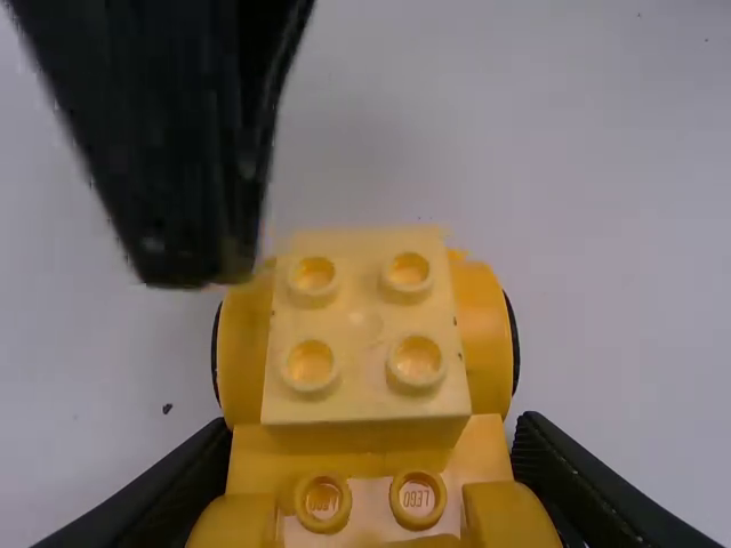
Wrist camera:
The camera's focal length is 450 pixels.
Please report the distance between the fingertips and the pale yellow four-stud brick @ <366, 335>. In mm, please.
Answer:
It's 34 mm.
